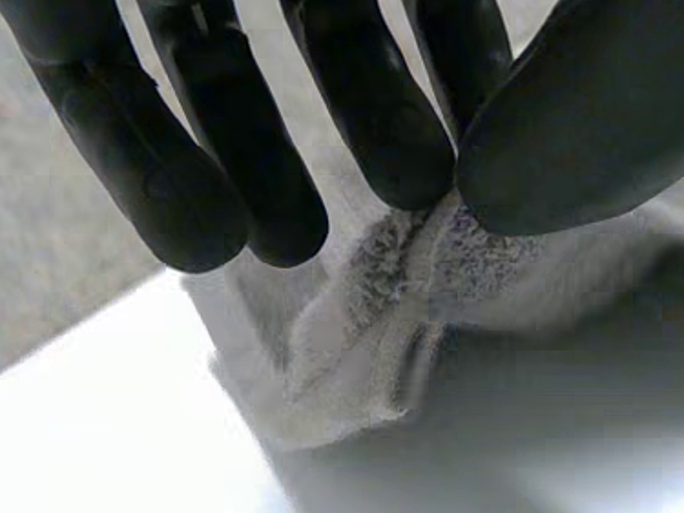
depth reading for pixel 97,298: 61.8 cm
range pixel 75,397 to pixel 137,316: 9.3 cm
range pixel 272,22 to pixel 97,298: 28.0 cm
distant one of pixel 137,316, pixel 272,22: Pixel 272,22
